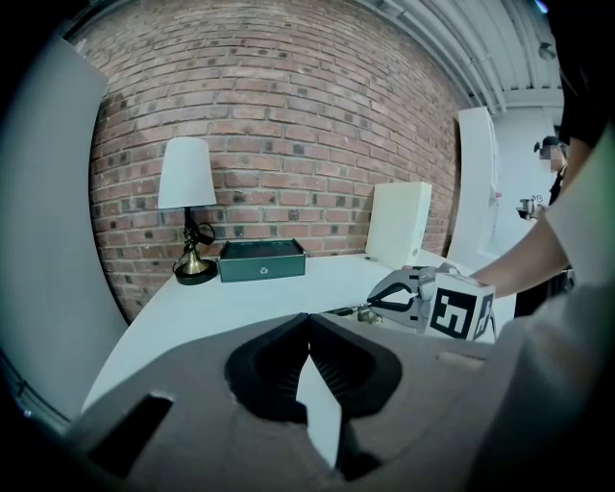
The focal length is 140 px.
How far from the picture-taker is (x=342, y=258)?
1.968 feet

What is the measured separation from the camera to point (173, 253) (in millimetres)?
411

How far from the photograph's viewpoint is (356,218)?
2.021ft

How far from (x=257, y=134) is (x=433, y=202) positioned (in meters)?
1.112

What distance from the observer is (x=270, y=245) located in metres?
0.475

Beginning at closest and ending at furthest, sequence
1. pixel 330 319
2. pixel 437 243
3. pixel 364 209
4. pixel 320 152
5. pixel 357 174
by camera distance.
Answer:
pixel 330 319 < pixel 320 152 < pixel 357 174 < pixel 364 209 < pixel 437 243

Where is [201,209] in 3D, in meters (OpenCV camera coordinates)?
(-0.355, -0.117, 0.411)

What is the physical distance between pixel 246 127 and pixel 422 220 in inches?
25.92

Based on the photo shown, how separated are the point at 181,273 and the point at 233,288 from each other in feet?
0.580

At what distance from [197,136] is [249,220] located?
0.337 metres

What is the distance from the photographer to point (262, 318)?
265mm

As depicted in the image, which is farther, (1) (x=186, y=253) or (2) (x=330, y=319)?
(1) (x=186, y=253)

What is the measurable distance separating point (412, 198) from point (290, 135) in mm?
467

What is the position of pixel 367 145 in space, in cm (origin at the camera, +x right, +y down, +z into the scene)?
(25.6, -42.7, 53.0)

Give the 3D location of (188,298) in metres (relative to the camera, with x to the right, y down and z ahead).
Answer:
(-0.291, 0.132, 0.283)

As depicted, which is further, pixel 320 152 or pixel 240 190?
pixel 320 152

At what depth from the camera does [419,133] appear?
60.2 centimetres

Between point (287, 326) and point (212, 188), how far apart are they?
42.1 centimetres

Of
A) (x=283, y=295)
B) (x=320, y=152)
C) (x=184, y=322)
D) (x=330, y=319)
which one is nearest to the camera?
(x=330, y=319)

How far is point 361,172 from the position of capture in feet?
1.835

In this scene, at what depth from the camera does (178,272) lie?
0.343 meters

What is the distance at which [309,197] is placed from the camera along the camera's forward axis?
0.522 meters

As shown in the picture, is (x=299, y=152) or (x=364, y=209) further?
(x=364, y=209)
